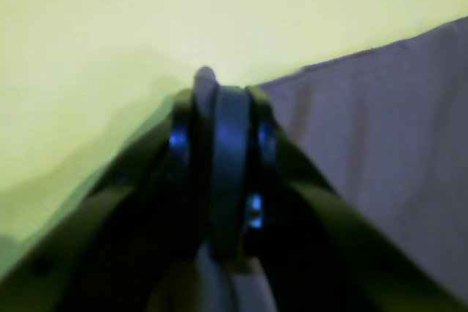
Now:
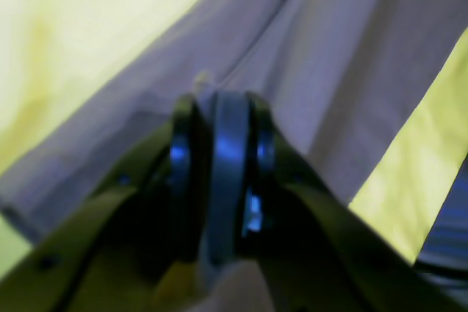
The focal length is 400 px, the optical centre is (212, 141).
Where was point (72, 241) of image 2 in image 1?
on the gripper
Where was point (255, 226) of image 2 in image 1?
on the gripper
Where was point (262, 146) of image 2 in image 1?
on the gripper
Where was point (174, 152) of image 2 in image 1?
on the gripper
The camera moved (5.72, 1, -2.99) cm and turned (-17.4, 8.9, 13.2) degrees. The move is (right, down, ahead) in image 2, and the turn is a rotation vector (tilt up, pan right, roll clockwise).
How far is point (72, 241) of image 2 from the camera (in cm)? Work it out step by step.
In image 1: it moves with the camera, so can't triangulate
Depth ≈ 6.9 cm
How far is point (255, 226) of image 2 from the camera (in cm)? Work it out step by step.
In image 1: it moves with the camera, so can't triangulate
Depth ≈ 9.7 cm
